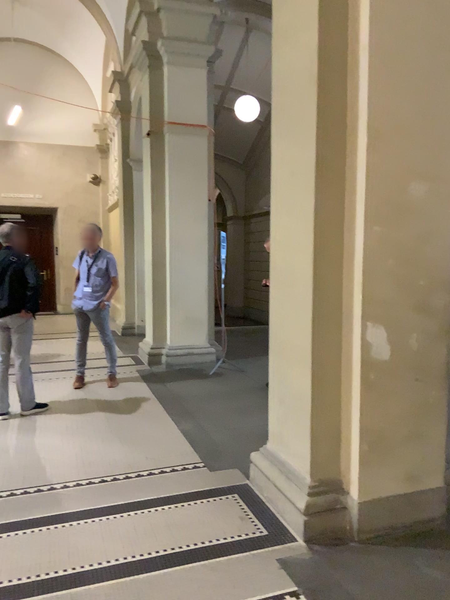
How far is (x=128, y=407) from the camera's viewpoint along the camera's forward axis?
477cm

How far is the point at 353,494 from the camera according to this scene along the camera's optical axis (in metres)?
2.64

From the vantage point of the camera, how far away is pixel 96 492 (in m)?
3.14

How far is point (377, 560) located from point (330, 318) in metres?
1.22

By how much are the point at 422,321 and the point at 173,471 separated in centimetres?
194

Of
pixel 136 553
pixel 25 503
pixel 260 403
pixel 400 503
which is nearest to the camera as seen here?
pixel 136 553

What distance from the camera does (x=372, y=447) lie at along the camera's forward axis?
8.68 ft

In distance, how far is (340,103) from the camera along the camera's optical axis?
102 inches

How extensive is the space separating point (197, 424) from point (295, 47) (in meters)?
3.06

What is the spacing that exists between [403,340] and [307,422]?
69 cm

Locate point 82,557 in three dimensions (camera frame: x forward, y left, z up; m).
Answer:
(2.45, 0.71, -1.28)

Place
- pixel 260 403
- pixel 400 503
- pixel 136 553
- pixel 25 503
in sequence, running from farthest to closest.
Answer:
pixel 260 403 → pixel 25 503 → pixel 400 503 → pixel 136 553

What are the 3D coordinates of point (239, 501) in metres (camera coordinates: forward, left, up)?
(3.03, -0.08, -1.23)

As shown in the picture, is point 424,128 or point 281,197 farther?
point 281,197

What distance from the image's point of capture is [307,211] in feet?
8.98

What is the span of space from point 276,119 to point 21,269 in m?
2.90

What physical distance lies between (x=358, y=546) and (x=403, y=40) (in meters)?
2.59

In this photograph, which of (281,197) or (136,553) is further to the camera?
(281,197)

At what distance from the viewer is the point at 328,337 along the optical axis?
269 centimetres

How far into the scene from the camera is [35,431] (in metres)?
4.16

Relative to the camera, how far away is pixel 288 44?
8.84 feet

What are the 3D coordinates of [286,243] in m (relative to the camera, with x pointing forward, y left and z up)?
(2.87, -0.34, 0.31)

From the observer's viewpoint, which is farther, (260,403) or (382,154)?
(260,403)
